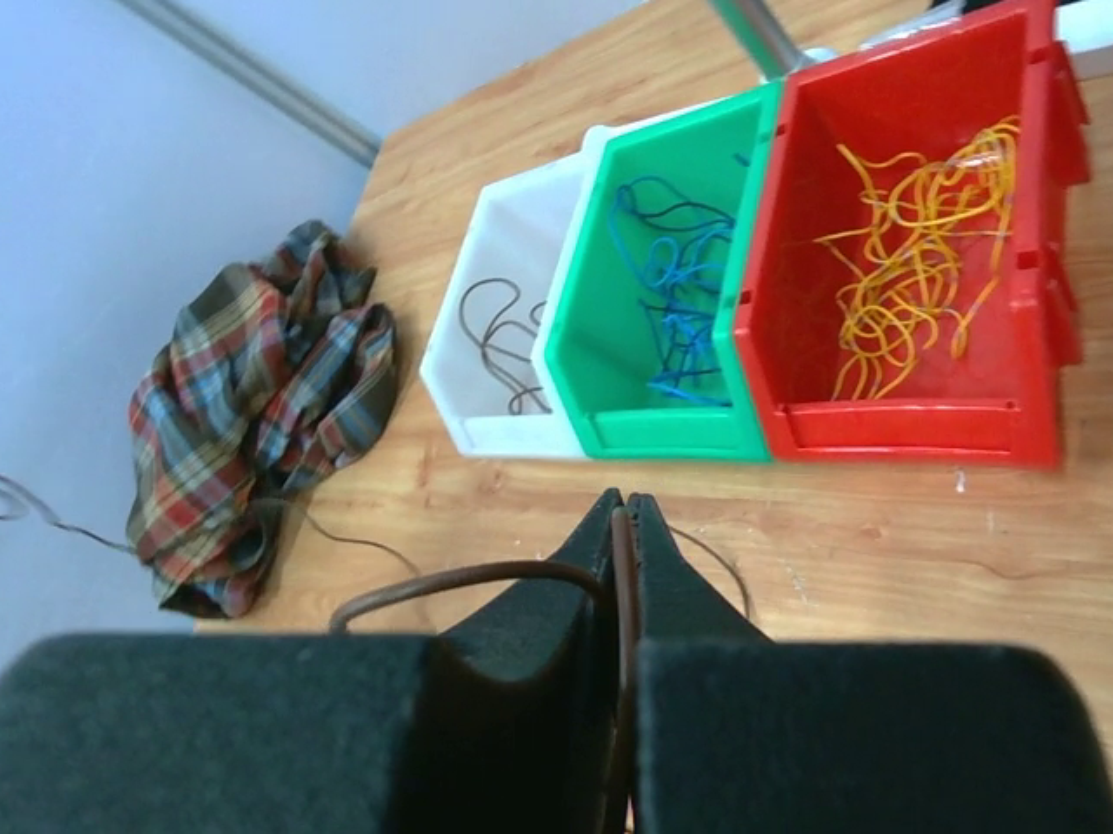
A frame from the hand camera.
Does the plaid cloth stretch wider than 0.08m?
Yes
What depth would a depth sensor at the camera report for the red bin?
Approx. 0.341m
What's the overall length of the plaid cloth?
Approx. 0.335m
